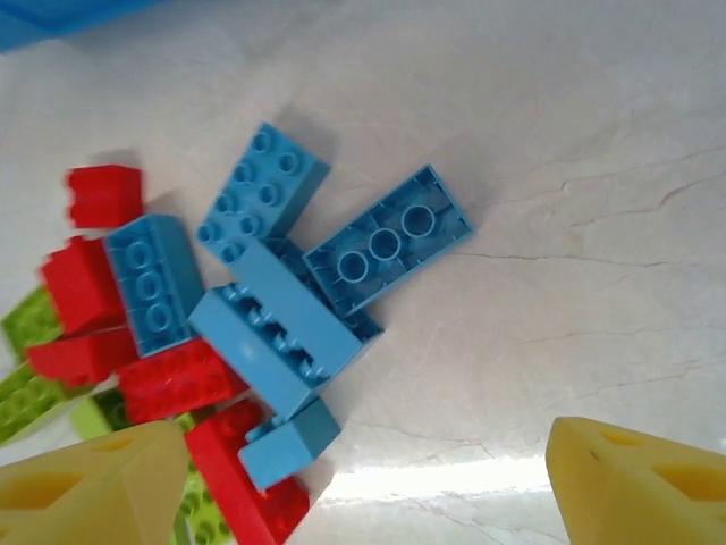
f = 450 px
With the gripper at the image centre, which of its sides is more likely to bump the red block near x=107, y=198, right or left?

Left

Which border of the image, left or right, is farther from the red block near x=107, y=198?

Right

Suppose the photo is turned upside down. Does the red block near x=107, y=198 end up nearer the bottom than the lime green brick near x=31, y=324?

Yes

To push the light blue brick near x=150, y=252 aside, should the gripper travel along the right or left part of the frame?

Left

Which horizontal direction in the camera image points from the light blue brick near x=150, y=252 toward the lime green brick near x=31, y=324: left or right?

Left

